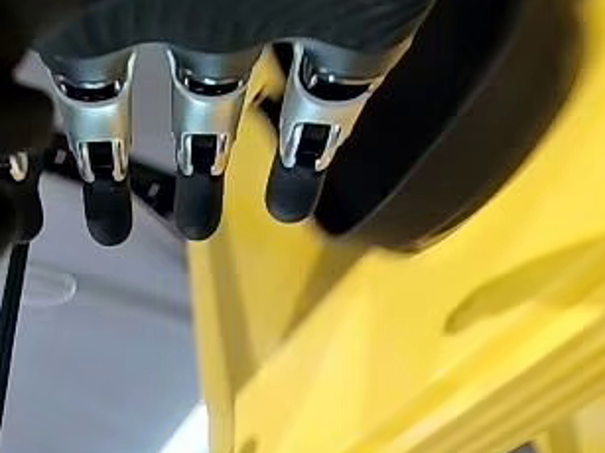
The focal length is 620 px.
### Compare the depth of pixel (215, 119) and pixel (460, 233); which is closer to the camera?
Pixel (215, 119).

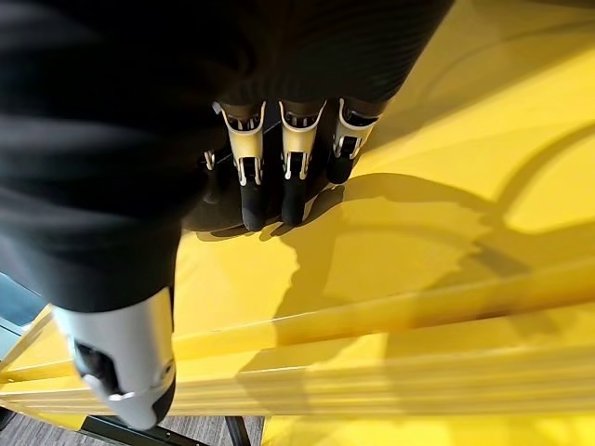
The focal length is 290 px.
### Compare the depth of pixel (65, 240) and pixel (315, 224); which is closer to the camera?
Pixel (65, 240).

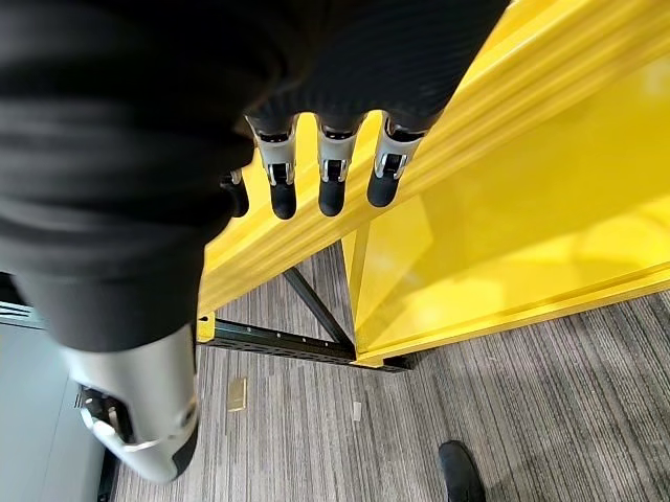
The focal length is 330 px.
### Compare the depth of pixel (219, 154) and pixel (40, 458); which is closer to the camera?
Pixel (219, 154).

